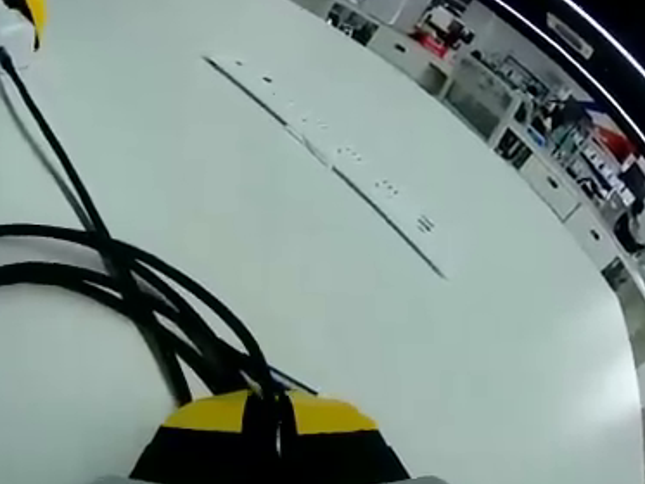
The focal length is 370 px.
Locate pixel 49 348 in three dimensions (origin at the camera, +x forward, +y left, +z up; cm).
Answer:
(10.0, 9.7, -4.0)

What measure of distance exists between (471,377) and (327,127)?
0.26 m

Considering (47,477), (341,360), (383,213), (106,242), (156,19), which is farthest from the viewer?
(156,19)

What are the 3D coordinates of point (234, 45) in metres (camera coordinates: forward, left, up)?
(0.390, 0.100, 0.241)

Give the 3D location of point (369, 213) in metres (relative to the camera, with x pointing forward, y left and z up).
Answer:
(0.271, -0.035, 0.021)

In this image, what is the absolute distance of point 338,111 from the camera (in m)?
0.39

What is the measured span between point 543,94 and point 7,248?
262.81 inches

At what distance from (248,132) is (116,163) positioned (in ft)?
0.37

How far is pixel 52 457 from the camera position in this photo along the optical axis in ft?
0.26

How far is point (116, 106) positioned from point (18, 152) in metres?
0.08

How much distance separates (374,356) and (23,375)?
160 millimetres

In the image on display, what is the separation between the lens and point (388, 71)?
2.395 feet

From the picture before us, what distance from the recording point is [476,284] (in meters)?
0.29

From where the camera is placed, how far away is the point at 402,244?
0.27 m

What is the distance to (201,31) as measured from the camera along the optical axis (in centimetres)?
37.9

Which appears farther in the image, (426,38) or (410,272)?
(426,38)

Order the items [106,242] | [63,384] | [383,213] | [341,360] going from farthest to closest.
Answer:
[383,213]
[341,360]
[106,242]
[63,384]

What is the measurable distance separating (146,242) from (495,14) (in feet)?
22.40

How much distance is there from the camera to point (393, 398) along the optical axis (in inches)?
6.68

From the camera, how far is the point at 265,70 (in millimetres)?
375

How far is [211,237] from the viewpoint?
177 mm

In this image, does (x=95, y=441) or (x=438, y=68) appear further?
(x=438, y=68)

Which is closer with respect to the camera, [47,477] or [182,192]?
[47,477]
